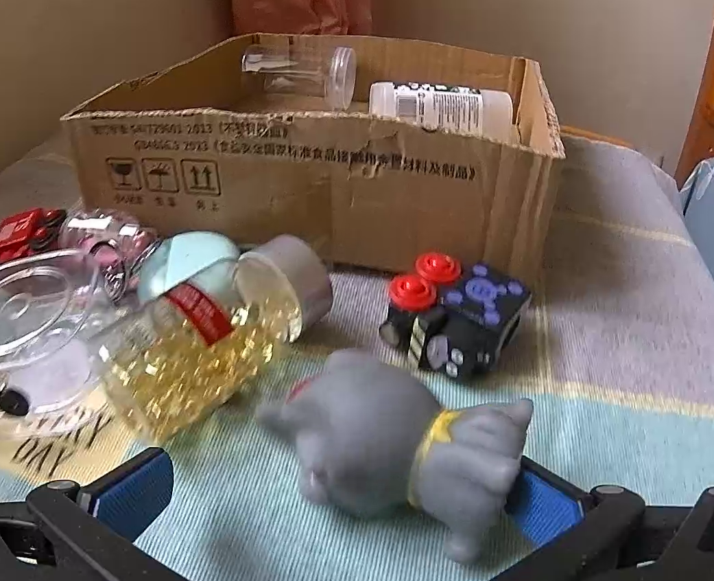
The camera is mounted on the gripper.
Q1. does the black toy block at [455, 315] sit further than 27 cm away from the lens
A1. No.

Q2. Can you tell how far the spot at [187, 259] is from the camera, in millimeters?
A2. Roughly 226 mm.

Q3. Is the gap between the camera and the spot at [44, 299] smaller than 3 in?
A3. No.

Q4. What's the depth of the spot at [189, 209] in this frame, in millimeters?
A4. Roughly 253 mm from the viewpoint.

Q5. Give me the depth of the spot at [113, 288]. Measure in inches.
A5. 9.2 in.

